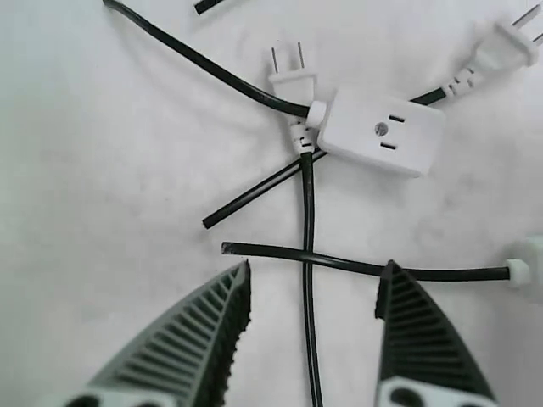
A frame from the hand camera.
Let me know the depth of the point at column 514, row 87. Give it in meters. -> 0.162 m
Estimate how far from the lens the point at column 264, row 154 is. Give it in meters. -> 0.172 m
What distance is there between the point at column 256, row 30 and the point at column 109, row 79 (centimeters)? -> 7.0 cm
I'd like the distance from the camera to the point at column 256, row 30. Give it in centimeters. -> 17.0 cm
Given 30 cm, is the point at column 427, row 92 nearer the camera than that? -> yes
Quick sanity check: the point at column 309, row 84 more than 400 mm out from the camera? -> no
